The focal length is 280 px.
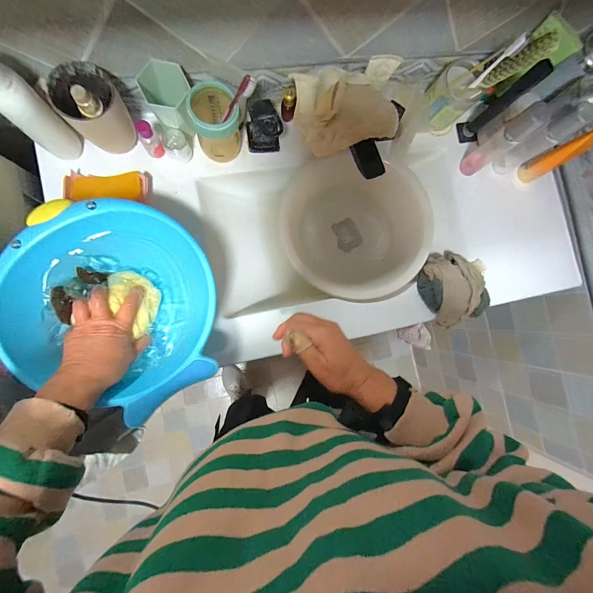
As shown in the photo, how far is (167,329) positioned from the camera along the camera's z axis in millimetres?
468

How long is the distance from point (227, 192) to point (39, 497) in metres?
0.471

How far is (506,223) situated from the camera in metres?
0.645

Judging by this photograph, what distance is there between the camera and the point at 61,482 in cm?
28.5

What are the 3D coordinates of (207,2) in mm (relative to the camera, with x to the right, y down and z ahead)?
(-116, -380, 365)

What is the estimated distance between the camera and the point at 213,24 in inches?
15.29

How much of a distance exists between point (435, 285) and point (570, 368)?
49.0cm

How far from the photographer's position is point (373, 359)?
133.7 cm

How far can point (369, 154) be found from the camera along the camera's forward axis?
44.5cm

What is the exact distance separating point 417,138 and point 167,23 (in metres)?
0.497

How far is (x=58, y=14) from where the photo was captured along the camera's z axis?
331 millimetres

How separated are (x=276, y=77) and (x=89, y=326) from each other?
495mm

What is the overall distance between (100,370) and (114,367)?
0.068ft

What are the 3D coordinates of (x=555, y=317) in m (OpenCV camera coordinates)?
(0.654, 0.052, 0.714)

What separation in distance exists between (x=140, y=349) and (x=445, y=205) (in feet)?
2.166

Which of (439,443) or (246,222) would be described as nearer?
(439,443)

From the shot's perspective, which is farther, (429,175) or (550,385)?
(550,385)

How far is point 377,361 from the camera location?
1358 millimetres

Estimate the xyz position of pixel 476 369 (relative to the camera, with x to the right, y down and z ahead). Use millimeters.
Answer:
(645, 261, 1010)

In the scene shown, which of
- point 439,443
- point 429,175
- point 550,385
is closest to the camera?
point 439,443

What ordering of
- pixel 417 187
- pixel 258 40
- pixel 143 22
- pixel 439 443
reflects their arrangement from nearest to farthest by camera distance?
pixel 439 443 → pixel 143 22 → pixel 258 40 → pixel 417 187

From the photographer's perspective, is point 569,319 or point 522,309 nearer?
point 569,319

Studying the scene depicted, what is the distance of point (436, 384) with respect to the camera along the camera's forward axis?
4.112 feet
